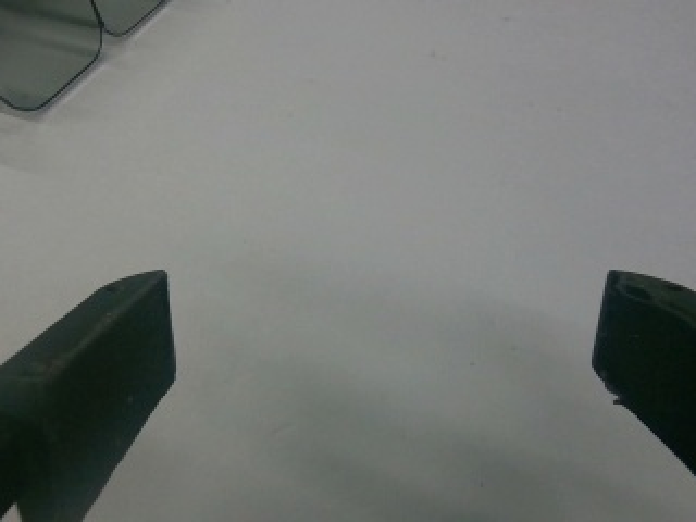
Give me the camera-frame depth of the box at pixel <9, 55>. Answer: 0.173 meters.
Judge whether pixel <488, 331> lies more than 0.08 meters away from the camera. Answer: Yes.
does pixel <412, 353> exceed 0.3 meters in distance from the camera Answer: No.
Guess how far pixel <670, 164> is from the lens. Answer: 0.179 meters.
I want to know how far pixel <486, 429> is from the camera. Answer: 0.122 meters.
